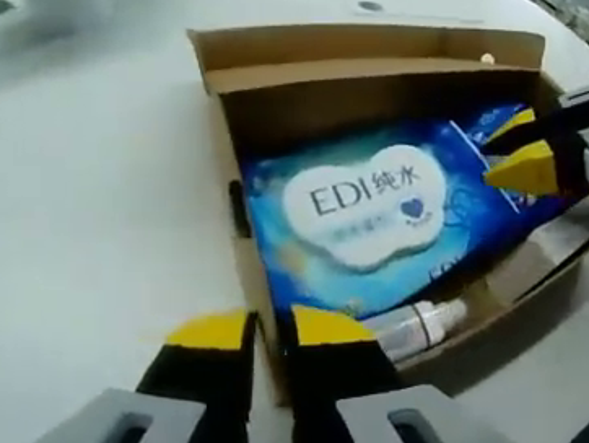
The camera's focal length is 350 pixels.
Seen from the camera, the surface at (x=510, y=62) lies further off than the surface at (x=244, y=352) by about eighteen centimetres.
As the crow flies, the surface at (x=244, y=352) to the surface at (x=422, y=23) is fifty-four centimetres.
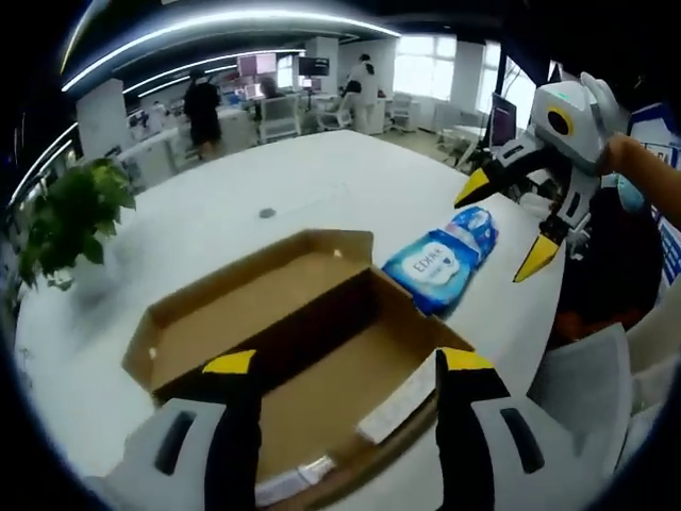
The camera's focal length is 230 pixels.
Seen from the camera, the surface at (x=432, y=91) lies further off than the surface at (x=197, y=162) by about one hundred forty-one centimetres.
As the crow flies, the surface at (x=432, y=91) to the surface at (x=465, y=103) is eighty-one centimetres.
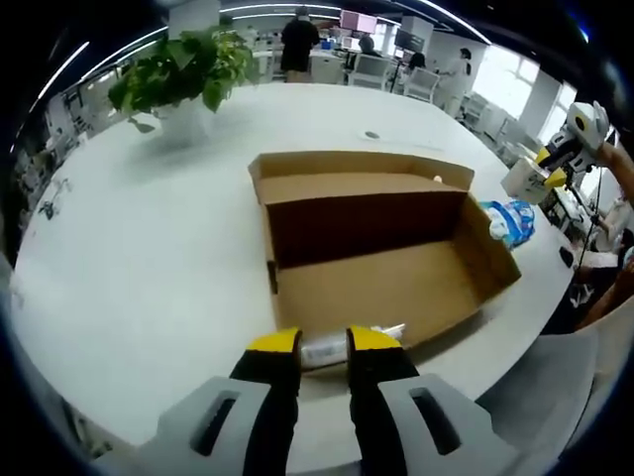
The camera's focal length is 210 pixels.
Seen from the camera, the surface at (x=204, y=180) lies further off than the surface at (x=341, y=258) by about six centimetres.
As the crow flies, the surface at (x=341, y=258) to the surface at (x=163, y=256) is twenty-five centimetres.
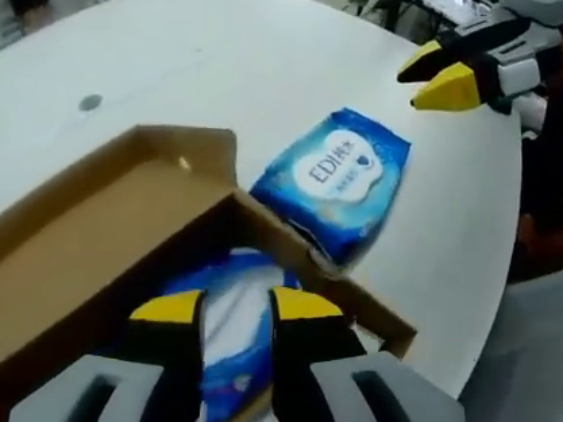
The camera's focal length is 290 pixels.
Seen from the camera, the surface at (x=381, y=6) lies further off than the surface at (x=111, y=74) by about one hundred thirty centimetres.
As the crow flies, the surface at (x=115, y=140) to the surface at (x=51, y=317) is nineteen centimetres.
